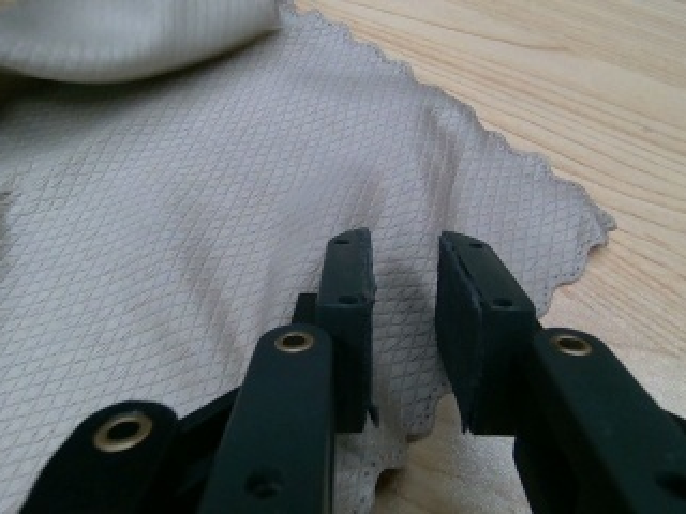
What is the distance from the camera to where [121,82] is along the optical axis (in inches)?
5.88

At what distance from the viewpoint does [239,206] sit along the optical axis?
126 mm

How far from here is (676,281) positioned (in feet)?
0.38

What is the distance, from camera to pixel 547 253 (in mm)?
119

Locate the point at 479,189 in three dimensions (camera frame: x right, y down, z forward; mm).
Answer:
(38, -19, 129)

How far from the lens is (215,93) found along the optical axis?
14.7cm

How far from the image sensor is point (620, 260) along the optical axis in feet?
0.39

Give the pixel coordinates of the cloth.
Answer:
(159, 215)

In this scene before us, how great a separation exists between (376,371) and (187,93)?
0.354 ft

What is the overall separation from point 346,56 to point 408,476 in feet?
0.43

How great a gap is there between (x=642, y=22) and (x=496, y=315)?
0.550 feet

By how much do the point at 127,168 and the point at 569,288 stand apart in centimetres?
11.4

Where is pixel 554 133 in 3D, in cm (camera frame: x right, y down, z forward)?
(6.6, -3.8, 14.1)

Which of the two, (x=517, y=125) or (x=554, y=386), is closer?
(x=554, y=386)

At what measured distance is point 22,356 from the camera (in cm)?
9.3

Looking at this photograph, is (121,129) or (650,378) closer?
(650,378)

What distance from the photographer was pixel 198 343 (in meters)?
0.09

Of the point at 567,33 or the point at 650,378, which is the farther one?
the point at 567,33
